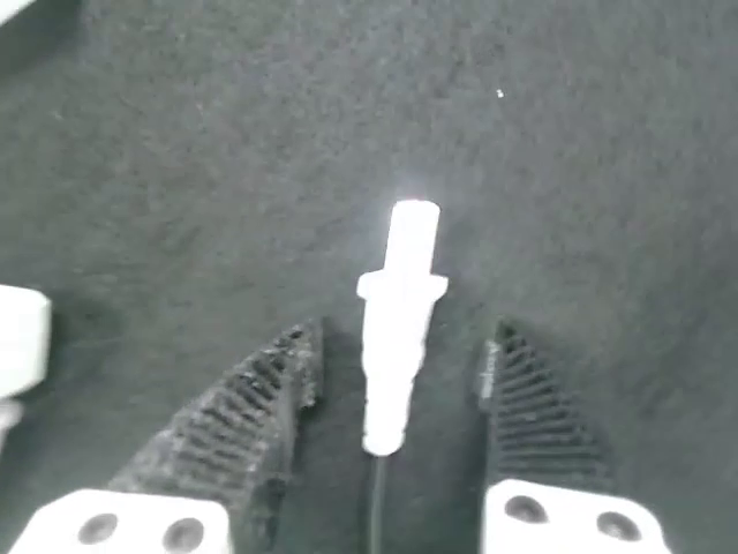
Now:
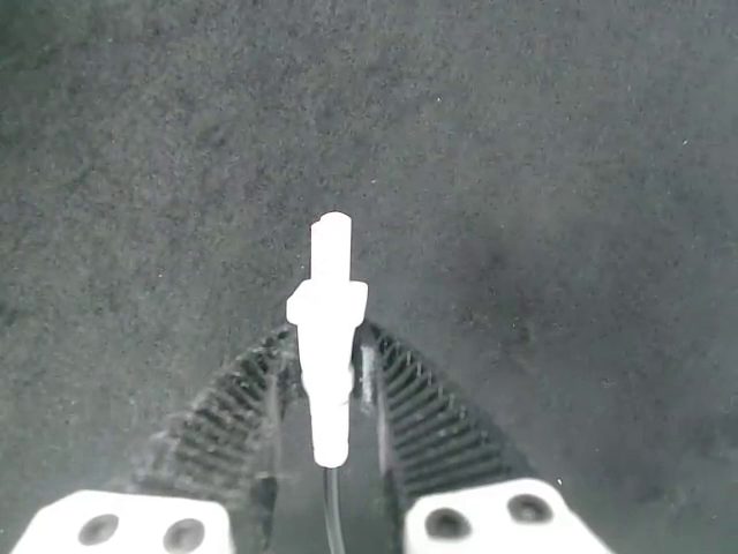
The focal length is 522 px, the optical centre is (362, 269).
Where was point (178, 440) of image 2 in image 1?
on the gripper
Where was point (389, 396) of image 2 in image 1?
on the gripper
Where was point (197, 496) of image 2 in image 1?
on the gripper
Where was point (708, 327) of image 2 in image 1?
out of view
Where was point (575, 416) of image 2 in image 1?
out of view
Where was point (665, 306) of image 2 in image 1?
out of view
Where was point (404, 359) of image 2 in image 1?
on the gripper
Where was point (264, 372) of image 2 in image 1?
on the gripper
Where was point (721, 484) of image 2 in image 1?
out of view
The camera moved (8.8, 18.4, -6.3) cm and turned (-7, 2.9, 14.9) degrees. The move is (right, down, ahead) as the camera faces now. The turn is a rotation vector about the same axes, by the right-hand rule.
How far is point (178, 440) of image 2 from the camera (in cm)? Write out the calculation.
Same point in image 1: it moves with the camera, so can't triangulate
Depth: about 8.9 cm
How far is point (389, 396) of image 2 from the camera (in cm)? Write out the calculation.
Same point in image 1: it moves with the camera, so can't triangulate
Depth: about 10.3 cm
